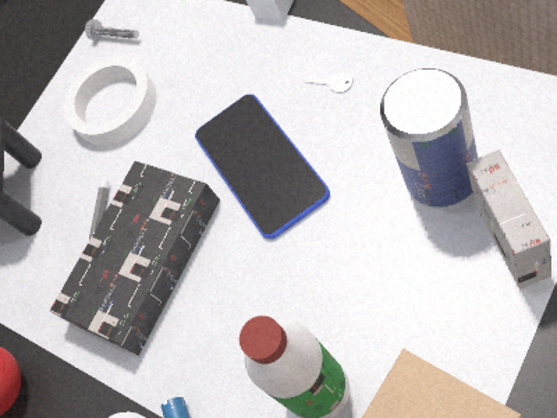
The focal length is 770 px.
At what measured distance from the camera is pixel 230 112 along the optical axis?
0.785 metres

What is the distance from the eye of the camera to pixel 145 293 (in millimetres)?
689

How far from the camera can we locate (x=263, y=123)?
76.6 cm

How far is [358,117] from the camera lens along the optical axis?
744mm

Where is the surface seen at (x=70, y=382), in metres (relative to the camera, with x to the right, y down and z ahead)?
(-0.194, 0.161, 0.715)

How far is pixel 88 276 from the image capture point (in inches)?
28.19

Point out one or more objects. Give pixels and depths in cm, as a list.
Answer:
- key [334,81]: 76.8 cm
- phone [262,166]: 74.4 cm

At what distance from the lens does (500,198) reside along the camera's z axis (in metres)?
0.584

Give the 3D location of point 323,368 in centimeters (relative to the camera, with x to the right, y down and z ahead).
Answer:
(3.3, 11.5, 56.2)

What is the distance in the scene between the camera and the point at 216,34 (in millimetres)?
850

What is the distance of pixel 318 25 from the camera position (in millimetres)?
810
